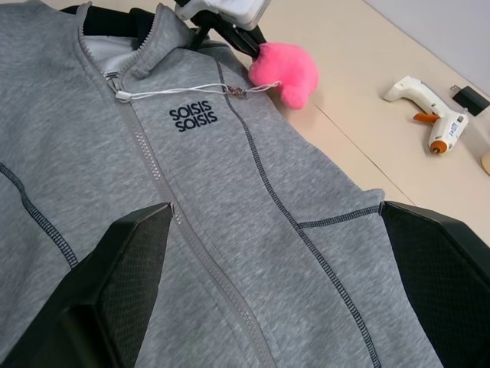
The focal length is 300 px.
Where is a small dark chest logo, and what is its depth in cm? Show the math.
Position in the image: (192, 119)
Edges: (175, 121), (211, 109)
Size in the image = √((211 − 175)² + (121 − 109)²) = 38 px
Actual size ≈ 3.9 cm
Depth = focal length × actual size ÷ size in the image = 300 × 3.9 ÷ 38 = 30.8 cm
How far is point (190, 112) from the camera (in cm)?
29.3
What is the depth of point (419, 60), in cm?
58.0
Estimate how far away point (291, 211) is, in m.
0.275
